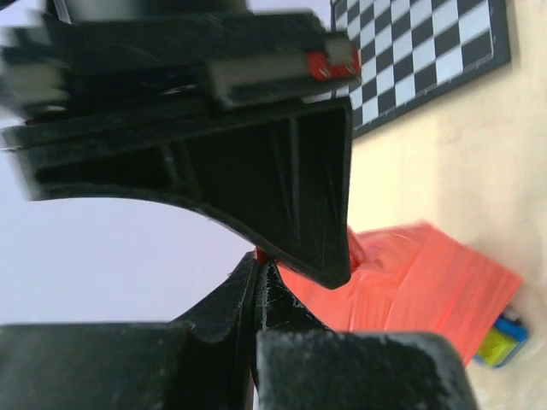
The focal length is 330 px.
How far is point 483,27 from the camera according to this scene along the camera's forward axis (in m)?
0.39

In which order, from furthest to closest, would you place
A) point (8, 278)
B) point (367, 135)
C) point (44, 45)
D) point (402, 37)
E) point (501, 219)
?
point (367, 135)
point (402, 37)
point (8, 278)
point (501, 219)
point (44, 45)

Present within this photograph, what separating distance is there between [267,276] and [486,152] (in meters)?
0.38

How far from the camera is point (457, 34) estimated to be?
0.41 m

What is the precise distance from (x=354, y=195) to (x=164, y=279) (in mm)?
353

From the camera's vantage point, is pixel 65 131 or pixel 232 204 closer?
pixel 65 131

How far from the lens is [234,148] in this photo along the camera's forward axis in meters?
0.11

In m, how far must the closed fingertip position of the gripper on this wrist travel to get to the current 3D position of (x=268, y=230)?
0.03

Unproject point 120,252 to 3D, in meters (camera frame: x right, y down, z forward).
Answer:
(-0.245, 0.069, 0.514)

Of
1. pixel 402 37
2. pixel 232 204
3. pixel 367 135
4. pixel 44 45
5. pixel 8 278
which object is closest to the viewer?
pixel 44 45

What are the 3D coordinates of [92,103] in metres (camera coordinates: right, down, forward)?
(-0.045, -0.025, 0.080)

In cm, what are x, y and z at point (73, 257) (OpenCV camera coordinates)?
(-30.1, 7.3, 48.2)

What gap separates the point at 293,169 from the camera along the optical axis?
0.12 metres

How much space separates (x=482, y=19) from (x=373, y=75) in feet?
0.59

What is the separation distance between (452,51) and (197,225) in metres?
0.45

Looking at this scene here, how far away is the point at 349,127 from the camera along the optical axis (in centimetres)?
11.9

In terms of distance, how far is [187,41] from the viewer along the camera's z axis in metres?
0.08

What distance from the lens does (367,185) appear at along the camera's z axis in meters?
0.56

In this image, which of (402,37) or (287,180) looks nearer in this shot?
(287,180)

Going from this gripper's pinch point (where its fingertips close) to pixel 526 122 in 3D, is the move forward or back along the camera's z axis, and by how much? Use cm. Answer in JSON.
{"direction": "forward", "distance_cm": 20.4}

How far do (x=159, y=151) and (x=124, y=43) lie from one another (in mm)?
30

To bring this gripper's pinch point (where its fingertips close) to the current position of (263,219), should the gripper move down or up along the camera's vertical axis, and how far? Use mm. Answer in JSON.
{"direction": "up", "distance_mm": 20}

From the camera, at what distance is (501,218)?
0.37m

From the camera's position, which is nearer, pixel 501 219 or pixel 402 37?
pixel 501 219

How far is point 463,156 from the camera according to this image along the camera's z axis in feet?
1.36

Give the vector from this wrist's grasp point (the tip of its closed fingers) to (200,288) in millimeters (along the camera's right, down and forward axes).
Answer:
(-125, 112, 415)

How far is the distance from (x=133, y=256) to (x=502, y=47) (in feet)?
1.85
